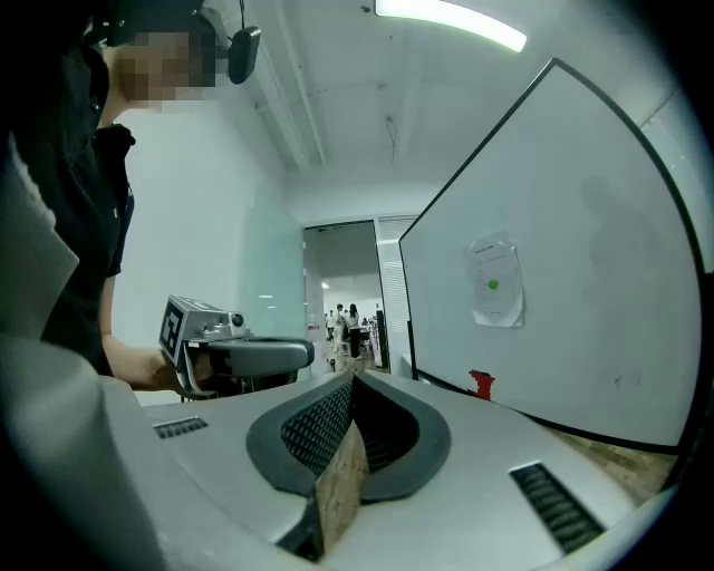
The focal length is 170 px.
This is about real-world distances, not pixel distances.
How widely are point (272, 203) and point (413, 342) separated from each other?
174.9cm

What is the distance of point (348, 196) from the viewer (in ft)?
6.651

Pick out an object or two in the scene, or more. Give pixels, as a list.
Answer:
- whiteboard (602, 279)

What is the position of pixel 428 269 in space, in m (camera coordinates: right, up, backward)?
(0.348, 0.072, -0.787)

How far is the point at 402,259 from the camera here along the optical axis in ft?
3.579

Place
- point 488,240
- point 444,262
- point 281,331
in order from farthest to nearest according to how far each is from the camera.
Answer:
1. point 281,331
2. point 444,262
3. point 488,240

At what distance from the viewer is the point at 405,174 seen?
2.037 meters

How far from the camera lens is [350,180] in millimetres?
2086

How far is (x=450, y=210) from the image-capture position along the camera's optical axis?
0.594m

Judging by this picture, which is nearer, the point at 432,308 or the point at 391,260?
the point at 432,308

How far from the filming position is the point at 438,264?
0.702 meters

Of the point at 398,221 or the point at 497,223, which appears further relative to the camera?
the point at 398,221

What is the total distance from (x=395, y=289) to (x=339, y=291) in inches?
69.35

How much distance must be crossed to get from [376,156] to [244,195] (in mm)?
1911

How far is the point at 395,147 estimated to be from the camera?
1.961 meters

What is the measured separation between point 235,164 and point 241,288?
3.649ft

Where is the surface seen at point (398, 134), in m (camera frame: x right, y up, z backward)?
(0.541, 1.978, -1.760)

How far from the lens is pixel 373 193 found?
79.08 inches
